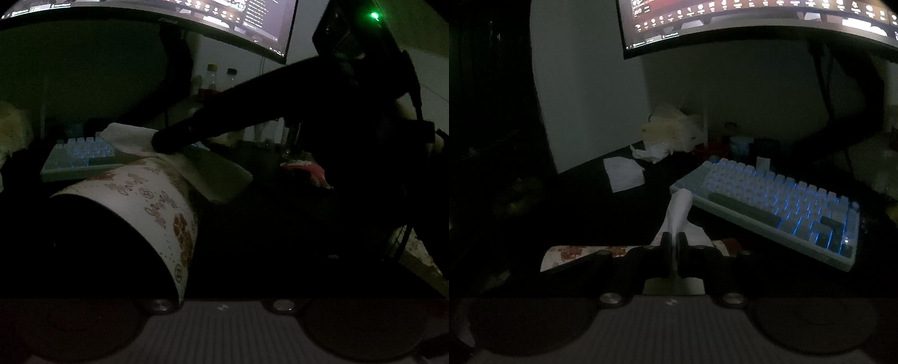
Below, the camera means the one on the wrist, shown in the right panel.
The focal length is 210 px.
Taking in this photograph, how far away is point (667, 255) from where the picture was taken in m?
0.095

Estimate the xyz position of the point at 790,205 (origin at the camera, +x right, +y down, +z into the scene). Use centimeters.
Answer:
(17.7, 2.5, 28.1)

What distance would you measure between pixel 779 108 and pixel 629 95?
597 mm

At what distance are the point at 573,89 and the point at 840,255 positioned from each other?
1.312m

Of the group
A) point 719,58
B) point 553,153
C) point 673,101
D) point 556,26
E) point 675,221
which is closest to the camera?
point 675,221

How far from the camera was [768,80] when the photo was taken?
1.387 ft

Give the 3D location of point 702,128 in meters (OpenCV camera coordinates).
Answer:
(0.075, -0.150, 0.510)

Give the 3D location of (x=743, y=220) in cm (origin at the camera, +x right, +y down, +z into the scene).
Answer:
(10.1, 4.5, 28.4)

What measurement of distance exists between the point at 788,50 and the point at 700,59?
0.850 feet

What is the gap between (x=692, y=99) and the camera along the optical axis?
2.007ft

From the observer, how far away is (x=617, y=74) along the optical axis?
2.598 feet

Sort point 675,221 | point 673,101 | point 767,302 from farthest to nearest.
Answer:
point 673,101
point 675,221
point 767,302

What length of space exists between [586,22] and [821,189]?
3.943 feet

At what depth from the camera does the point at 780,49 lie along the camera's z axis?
14.21 inches

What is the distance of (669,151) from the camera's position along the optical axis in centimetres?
52.7

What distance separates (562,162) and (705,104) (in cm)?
101.9

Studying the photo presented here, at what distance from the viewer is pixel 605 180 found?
1.514 ft

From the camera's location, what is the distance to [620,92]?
83.2 centimetres

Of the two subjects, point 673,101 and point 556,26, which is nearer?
point 673,101

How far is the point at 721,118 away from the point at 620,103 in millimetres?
505

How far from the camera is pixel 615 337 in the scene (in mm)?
39

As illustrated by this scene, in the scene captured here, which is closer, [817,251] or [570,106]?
[817,251]

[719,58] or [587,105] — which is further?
[587,105]
